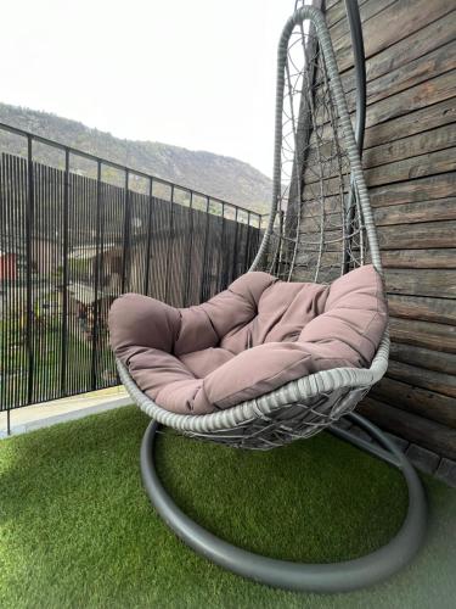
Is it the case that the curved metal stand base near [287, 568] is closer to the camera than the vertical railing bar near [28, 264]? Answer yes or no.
yes
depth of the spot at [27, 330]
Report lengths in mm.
1458 millimetres
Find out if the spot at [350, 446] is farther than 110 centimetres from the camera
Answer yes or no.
yes
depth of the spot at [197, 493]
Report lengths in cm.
121.8 centimetres
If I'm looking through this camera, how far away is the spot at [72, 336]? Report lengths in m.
1.616 metres
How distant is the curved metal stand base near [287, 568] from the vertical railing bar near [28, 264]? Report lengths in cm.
135.7 centimetres
